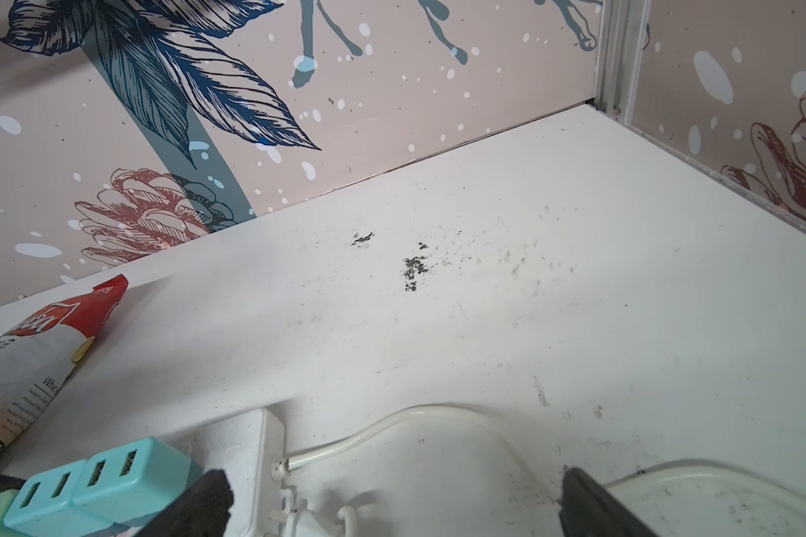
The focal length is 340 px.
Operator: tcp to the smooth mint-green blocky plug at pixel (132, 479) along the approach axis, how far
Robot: 2.1in
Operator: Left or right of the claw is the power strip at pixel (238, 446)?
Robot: left
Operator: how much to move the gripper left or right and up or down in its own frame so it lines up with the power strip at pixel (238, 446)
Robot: 4.0in left and 3.8in down
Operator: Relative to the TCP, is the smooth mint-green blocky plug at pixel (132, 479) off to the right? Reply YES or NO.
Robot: NO
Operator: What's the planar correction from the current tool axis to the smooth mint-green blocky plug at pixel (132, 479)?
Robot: 5.3in left and 2.8in down
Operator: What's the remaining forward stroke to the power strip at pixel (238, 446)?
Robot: 3.7in
